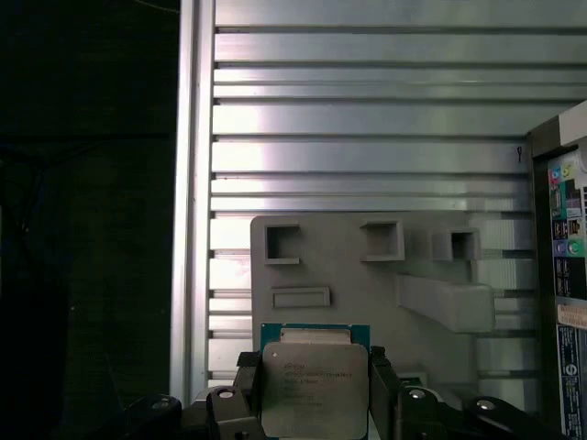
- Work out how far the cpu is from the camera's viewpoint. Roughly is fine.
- 145 millimeters.
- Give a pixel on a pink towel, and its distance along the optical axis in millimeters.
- Can't see any pink towel.
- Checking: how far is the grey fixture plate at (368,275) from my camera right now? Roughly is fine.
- 358 millimeters.
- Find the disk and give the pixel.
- Not in this picture.
